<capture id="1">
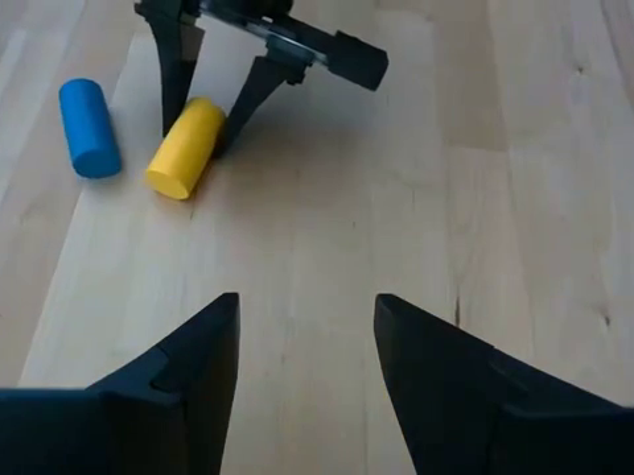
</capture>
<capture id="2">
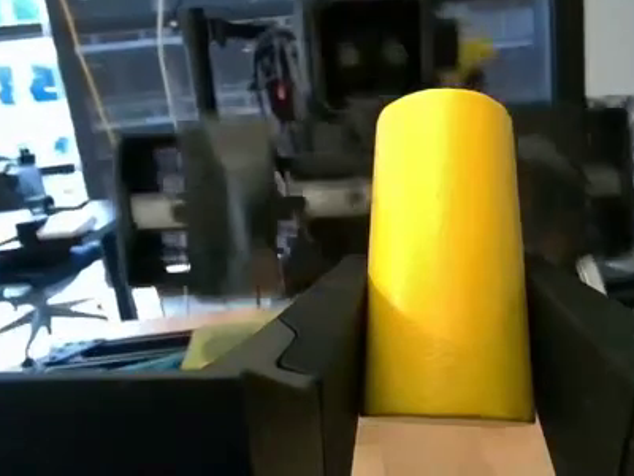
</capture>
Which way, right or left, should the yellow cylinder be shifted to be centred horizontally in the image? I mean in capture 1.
right
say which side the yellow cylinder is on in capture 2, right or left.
right
